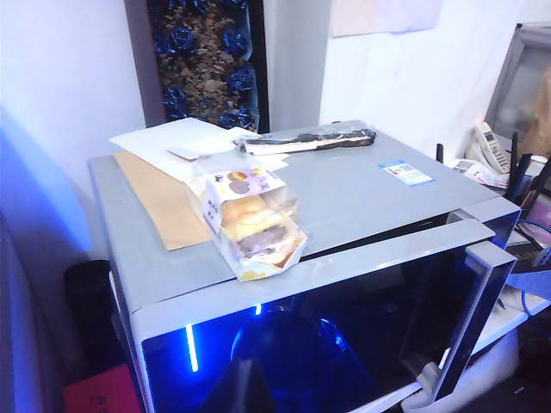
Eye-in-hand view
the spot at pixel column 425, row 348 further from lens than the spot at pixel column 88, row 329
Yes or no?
No
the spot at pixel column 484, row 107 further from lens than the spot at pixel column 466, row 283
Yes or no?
Yes
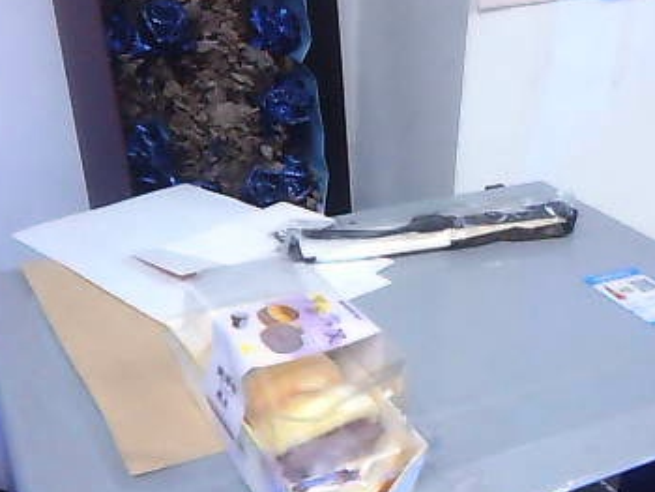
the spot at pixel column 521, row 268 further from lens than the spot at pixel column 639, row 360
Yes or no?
Yes
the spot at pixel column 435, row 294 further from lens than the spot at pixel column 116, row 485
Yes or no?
Yes
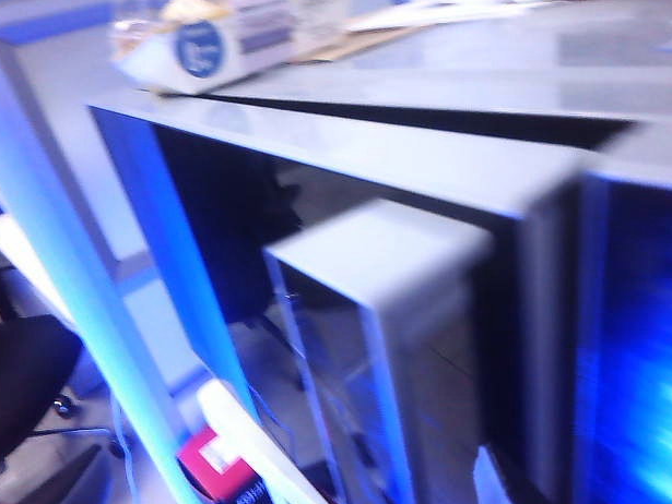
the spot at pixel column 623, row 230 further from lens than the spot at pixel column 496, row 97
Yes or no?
No
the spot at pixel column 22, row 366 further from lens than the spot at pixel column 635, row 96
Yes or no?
Yes
